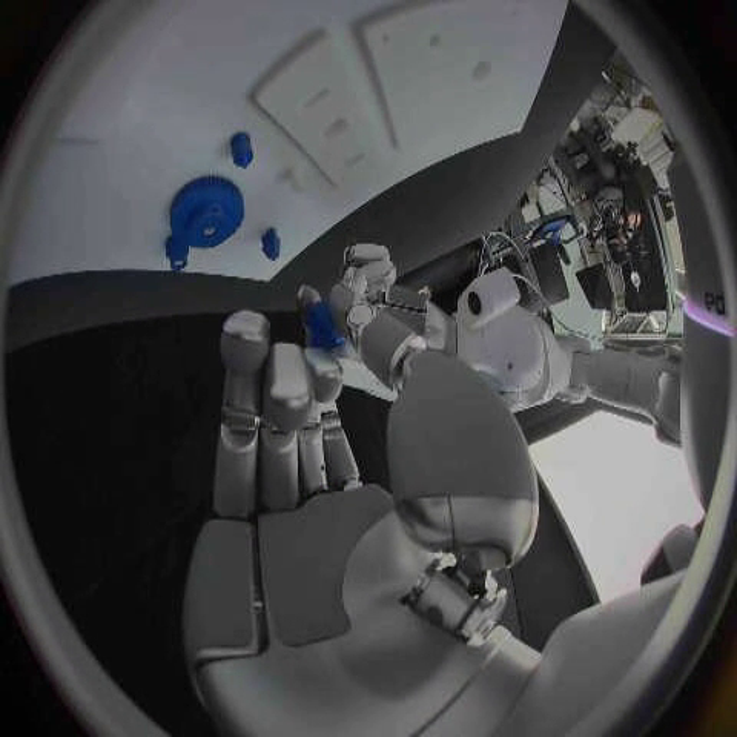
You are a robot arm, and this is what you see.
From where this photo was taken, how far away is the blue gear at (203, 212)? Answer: It's 4.3 inches away.
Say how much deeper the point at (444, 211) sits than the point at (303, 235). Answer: The gap is 3.0 inches.
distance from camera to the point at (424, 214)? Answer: The depth is 12.0 inches.
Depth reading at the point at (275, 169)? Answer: 5.0 inches.
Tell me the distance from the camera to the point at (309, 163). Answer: About 5.4 inches from the camera.
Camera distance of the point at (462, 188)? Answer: Maybe 9.9 inches.
